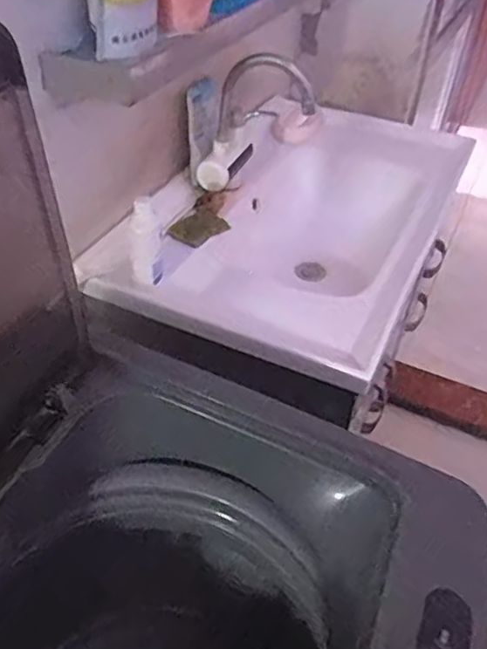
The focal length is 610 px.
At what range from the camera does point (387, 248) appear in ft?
4.003

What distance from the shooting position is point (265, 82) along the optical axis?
4.352 ft

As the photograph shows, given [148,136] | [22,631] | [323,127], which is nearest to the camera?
[22,631]

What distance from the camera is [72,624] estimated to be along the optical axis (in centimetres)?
88.1

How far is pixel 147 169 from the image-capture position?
101.5 centimetres

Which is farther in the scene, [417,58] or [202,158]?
[417,58]

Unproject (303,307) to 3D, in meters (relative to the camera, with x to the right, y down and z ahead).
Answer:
(0.087, -0.025, 0.899)

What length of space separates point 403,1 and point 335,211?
0.421 meters

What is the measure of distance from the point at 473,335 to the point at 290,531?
1523mm

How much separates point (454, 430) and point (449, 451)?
0.067 m

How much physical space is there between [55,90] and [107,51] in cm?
7.9

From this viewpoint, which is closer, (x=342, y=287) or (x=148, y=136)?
(x=148, y=136)

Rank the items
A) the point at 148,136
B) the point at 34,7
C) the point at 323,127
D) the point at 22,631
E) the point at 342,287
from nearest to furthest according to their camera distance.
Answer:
1. the point at 34,7
2. the point at 22,631
3. the point at 148,136
4. the point at 342,287
5. the point at 323,127

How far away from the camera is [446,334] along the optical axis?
1.986 metres

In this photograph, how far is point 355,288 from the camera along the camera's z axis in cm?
116.9

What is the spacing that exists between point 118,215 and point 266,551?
619mm

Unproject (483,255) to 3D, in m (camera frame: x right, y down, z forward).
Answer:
(0.822, -0.239, 2.147)

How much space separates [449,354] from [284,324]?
116.7 centimetres

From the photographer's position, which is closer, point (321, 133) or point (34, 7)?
point (34, 7)

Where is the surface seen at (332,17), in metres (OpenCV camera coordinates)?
(0.182, -0.634, 1.265)

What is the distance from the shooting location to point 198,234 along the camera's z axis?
3.267 feet

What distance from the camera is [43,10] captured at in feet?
2.135

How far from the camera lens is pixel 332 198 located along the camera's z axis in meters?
1.241
